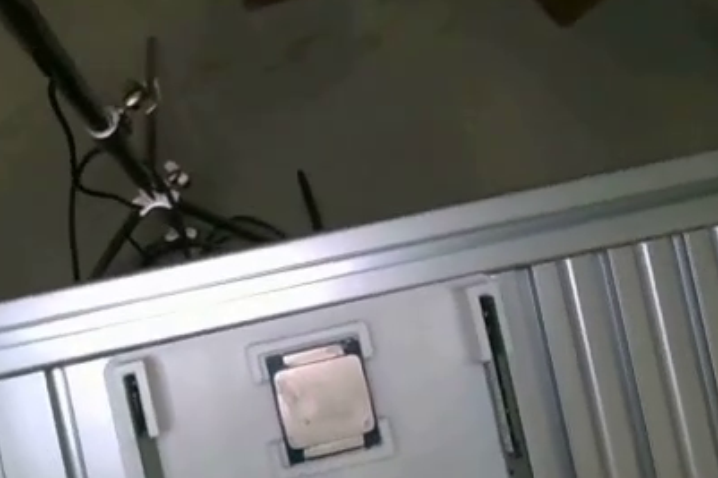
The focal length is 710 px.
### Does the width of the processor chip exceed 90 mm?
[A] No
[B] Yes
A

